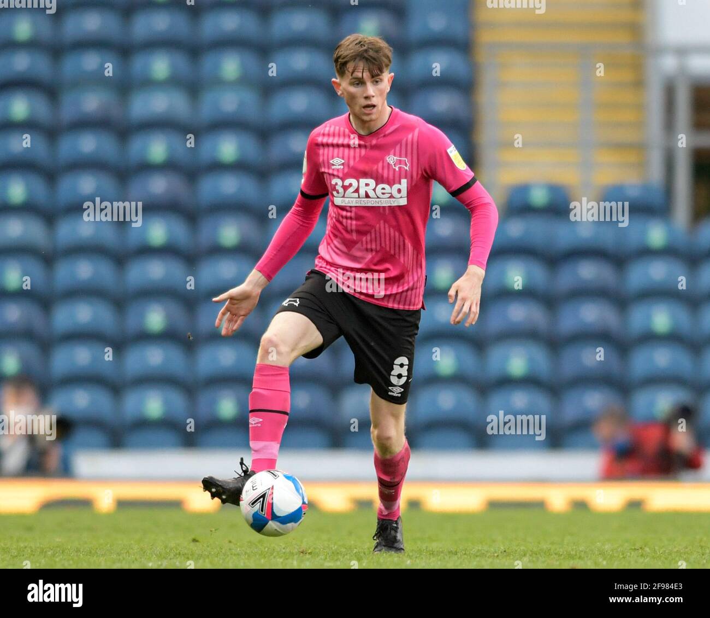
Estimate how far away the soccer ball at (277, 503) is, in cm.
423.8
